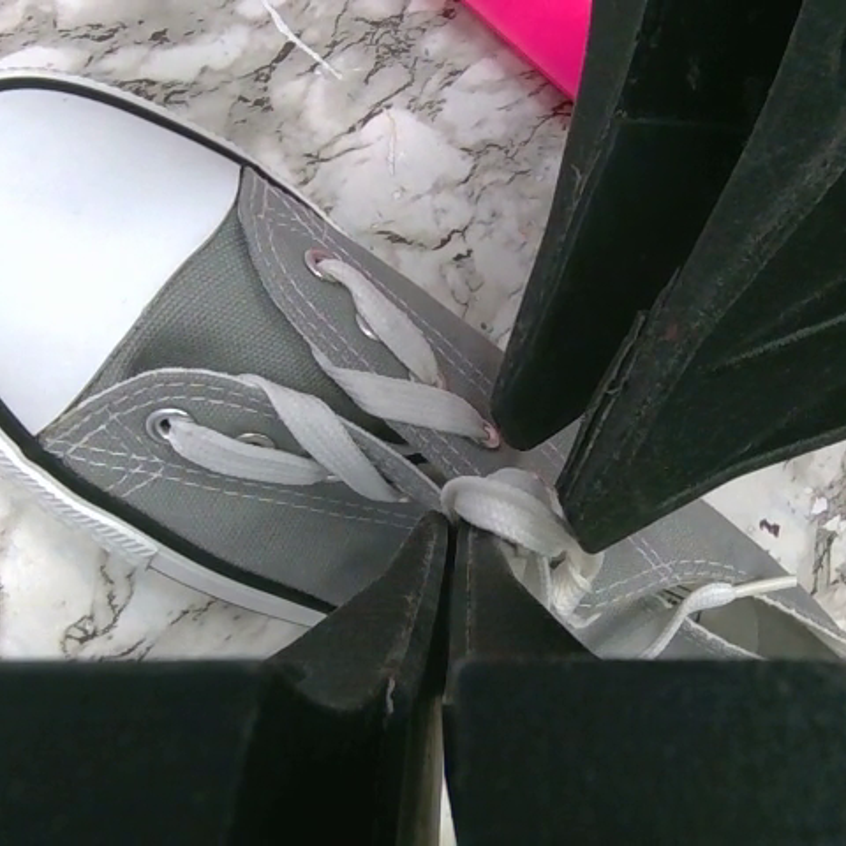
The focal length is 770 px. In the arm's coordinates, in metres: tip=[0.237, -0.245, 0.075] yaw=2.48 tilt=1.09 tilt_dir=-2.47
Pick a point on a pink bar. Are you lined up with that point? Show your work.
Pink bar: pixel (550, 48)
Where the gripper would land if it went straight down: (367, 538)
Error right in the image: about 0.049 m
Error up in the image: about 0.150 m
Image right, in the arm's axes = (cos(yaw), sin(yaw)) = (cos(2.48), sin(2.48)) = (-0.789, 0.614)
Image up, in the arm's axes = (-sin(yaw), cos(yaw)) = (-0.614, -0.789)
Move = error right * image right + error up * image up = 0.049 * (-0.789, 0.614) + 0.150 * (-0.614, -0.789) = (-0.131, -0.088) m
New position = tip + move = (0.237, -0.245) + (-0.131, -0.088) = (0.106, -0.333) m
Distance to move = sqrt((-0.131)^2 + (-0.088)^2) = 0.158 m
Lined up (within 0.02 m)? 0.158 >= 0.02, so no
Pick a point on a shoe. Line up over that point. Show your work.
Shoe: pixel (198, 371)
Where the gripper would land if it went straight down: (367, 538)
Error right in the image: about -0.048 m
Error up in the image: about 0.030 m
Image right, in the arm's axes = (cos(yaw), sin(yaw)) = (cos(2.48), sin(2.48)) = (-0.789, 0.614)
Image up, in the arm's axes = (-sin(yaw), cos(yaw)) = (-0.614, -0.789)
Move = error right * image right + error up * image up = -0.048 * (-0.789, 0.614) + 0.030 * (-0.614, -0.789) = (0.019, -0.053) m
New position = tip + move = (0.237, -0.245) + (0.019, -0.053) = (0.256, -0.298) m
Distance to move = sqrt(0.019^2 + (-0.053)^2) = 0.056 m
Already lined up (within 0.02 m)? 0.056 >= 0.02, so no
